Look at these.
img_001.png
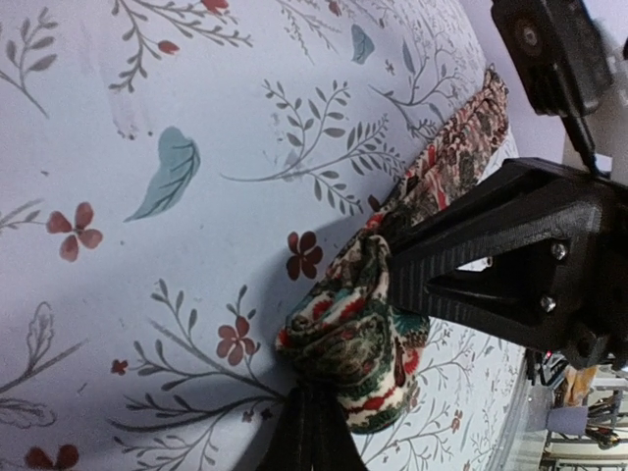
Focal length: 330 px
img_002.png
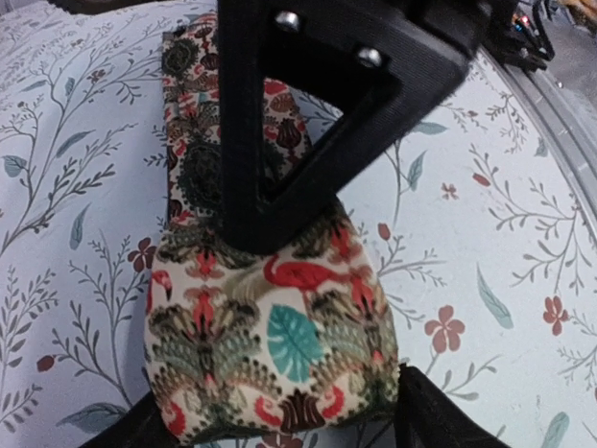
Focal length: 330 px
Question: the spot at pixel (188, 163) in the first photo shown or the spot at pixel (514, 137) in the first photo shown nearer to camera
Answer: the spot at pixel (188, 163) in the first photo shown

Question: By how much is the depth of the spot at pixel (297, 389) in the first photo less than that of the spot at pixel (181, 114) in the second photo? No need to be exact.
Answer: 0.07 m

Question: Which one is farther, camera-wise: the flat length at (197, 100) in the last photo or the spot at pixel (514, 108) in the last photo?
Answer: the spot at pixel (514, 108) in the last photo

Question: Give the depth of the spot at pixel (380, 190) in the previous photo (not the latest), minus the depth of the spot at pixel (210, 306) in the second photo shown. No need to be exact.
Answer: 0.06 m

